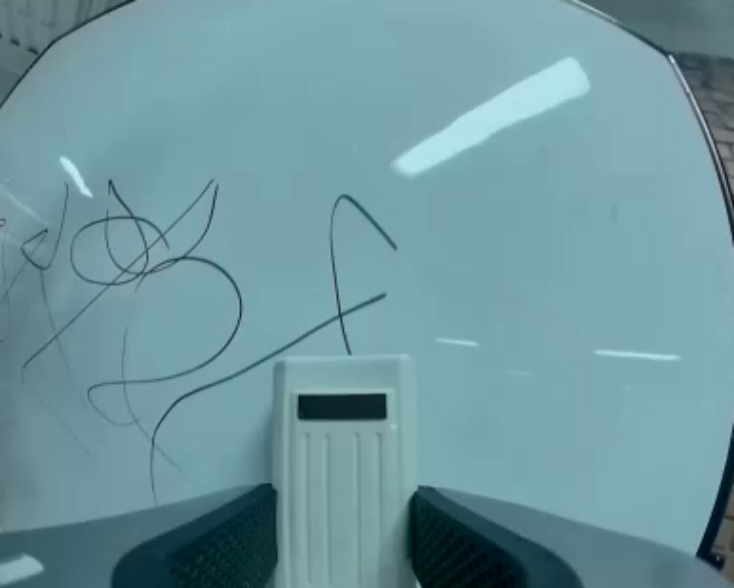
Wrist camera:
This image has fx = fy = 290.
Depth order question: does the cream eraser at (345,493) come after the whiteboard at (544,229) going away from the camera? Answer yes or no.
no
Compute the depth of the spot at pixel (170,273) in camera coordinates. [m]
0.149 meters
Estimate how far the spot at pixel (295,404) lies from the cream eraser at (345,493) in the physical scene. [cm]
3.5 centimeters
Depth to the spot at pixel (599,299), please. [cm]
14.3 centimeters
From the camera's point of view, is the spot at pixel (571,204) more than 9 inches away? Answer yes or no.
no
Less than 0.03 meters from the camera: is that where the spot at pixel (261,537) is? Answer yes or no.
no
